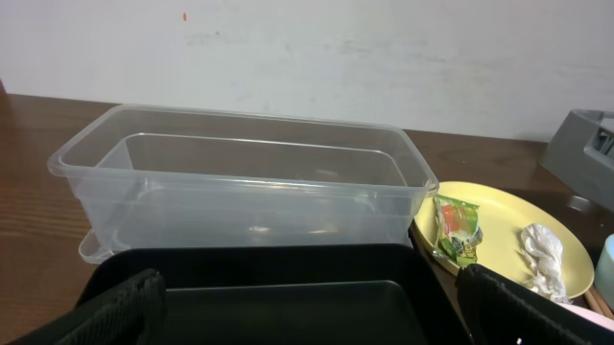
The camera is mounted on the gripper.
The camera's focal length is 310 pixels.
Measured at the fingertips, my distance to the yellow plate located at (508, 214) is 399 mm.
To line up with the green-yellow-orange snack wrapper, the gripper must shift right.
The along-axis distance from the fingertips to the green-yellow-orange snack wrapper works out to 219 mm.
